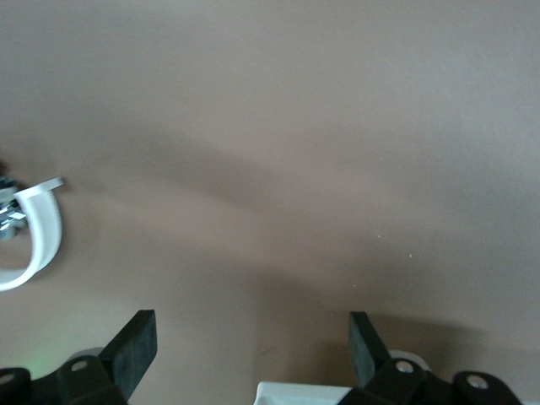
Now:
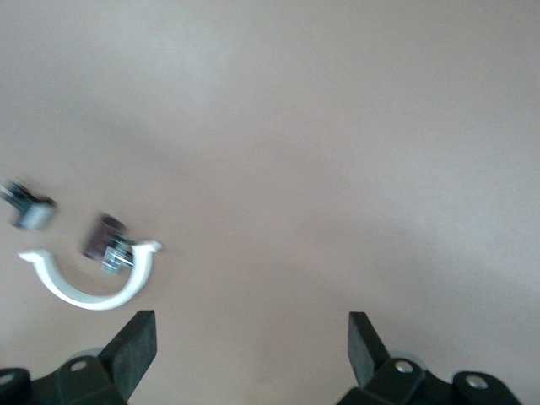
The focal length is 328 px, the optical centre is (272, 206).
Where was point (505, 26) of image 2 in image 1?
out of view
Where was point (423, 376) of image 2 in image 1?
on the gripper
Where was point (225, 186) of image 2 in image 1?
[128, 55]
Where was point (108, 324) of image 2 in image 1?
[37, 303]
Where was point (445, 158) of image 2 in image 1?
out of view
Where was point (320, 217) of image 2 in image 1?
[309, 83]
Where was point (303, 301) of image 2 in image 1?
[304, 236]
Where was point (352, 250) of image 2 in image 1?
[377, 136]
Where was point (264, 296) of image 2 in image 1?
[241, 236]
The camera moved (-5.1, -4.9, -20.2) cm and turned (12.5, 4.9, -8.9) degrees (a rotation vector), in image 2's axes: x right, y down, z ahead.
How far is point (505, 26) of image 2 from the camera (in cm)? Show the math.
In image 1: out of view, so can't triangulate
Depth by eye: about 40.6 cm
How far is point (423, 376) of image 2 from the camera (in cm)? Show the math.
In image 1: it moves with the camera, so can't triangulate
Depth by eye: about 10.1 cm
